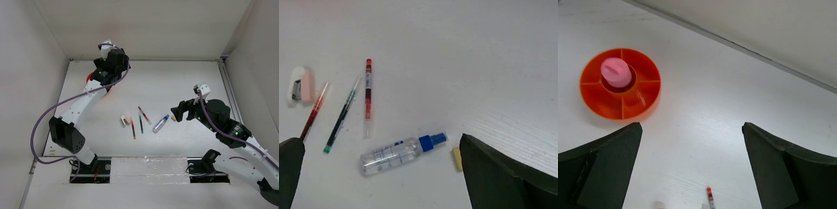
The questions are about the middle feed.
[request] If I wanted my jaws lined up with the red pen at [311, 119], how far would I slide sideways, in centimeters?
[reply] Left 12.6 cm
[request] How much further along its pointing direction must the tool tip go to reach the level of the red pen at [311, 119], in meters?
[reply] 0.199 m
